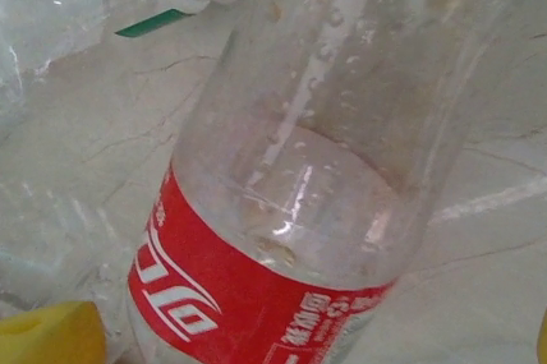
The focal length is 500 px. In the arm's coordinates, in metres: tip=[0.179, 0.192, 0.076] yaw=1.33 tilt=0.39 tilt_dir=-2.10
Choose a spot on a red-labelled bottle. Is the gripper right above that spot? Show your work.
Red-labelled bottle: at (256, 304)
Where the gripper would land: (338, 298)
Error right in the image ≈ -0.017 m
Error up in the image ≈ -0.004 m
Image right, in the arm's axes = (cos(yaw), sin(yaw)) = (cos(1.33), sin(1.33)) = (0.238, 0.971)
Image up, in the arm's axes = (-sin(yaw), cos(yaw)) = (-0.971, 0.238)
Move = error right * image right + error up * image up = -0.017 * (0.238, 0.971) + (-0.004) * (-0.971, 0.238) = (0.000, -0.017) m
Target = tip + move = (0.179, 0.192) + (0.000, -0.017) = (0.179, 0.175) m
Length of the move = sqrt(0.000^2 + (-0.017)^2) = 0.017 m
Lined up (within 0.02 m)? 0.017 < 0.02, so yes
